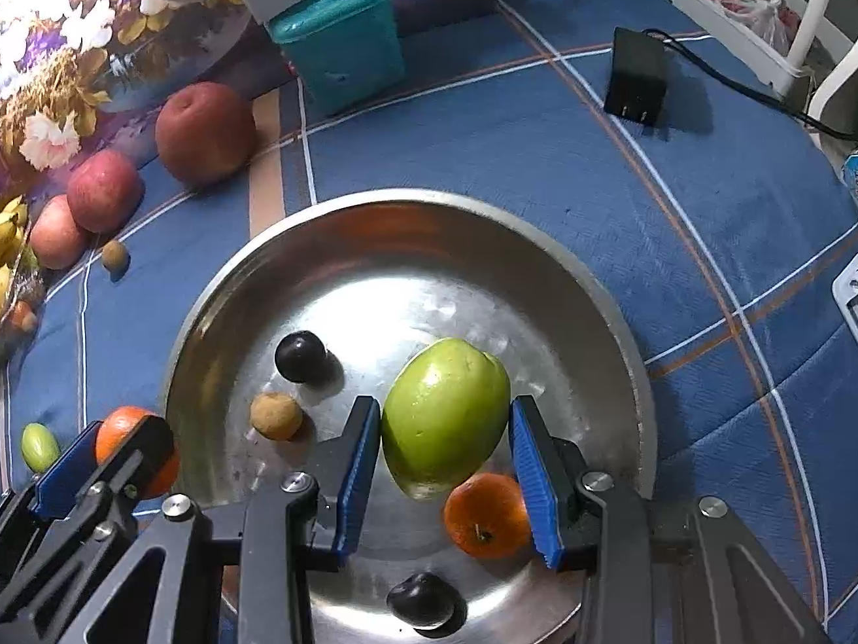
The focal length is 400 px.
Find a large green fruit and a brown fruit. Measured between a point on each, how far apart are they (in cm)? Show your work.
Large green fruit: at (447, 404), depth ≈ 10.7 cm
Brown fruit: at (204, 127), depth ≈ 21.3 cm
Offset in the image plane ≈ 21.4 cm
Depth offset = 21.3 - 10.7 = 10.6 cm
Distance = sqrt(offset in the image plane^2 + depth offset^2) = sqrt(21.4^2 + 10.6^2) = 23.9 cm
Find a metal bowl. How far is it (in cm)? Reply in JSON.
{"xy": [382, 271], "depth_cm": 20.4}
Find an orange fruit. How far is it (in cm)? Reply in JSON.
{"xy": [483, 514], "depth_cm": 13.4}
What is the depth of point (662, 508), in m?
0.068
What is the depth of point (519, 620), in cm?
12.5
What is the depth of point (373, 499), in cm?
16.9
